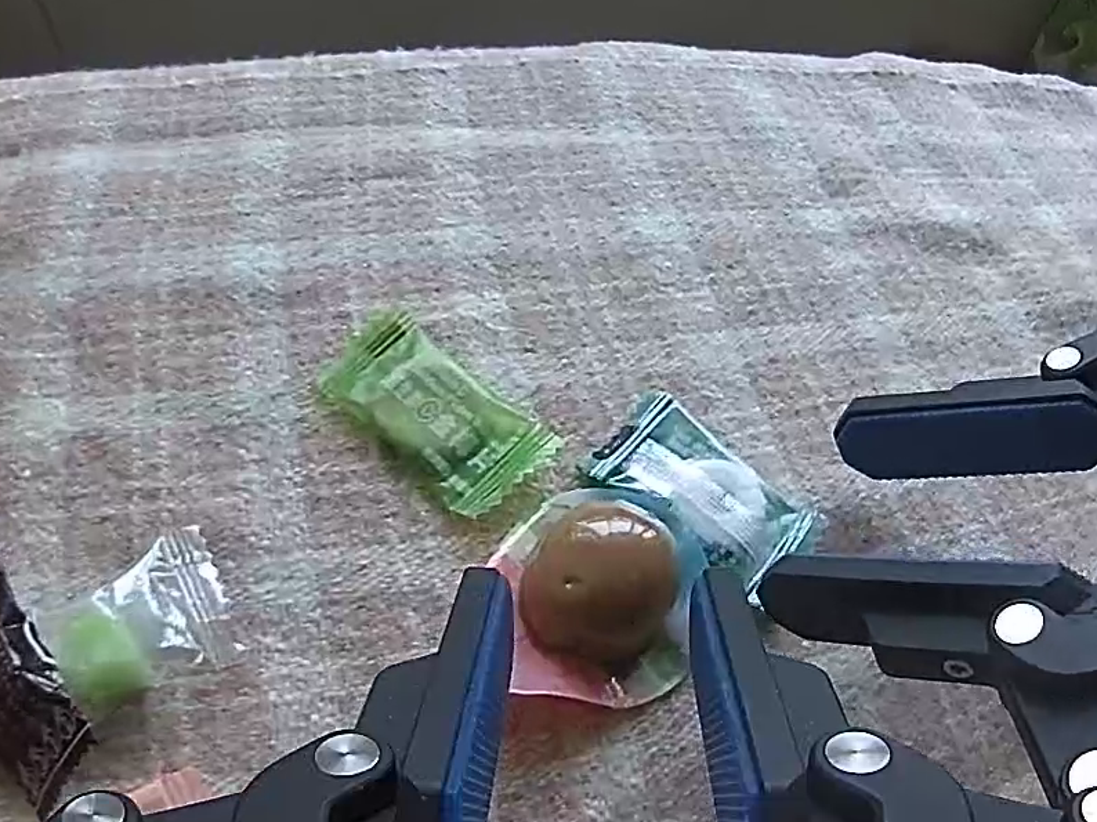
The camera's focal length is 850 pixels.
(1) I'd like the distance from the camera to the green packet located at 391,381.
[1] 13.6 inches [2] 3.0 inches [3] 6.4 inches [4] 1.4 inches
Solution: 3
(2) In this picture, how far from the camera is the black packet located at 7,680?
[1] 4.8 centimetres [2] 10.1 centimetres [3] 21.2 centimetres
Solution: 2
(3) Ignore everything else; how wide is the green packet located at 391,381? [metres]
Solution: 0.022 metres.
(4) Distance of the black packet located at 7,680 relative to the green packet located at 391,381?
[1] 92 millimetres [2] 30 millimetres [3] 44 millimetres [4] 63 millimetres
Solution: 1
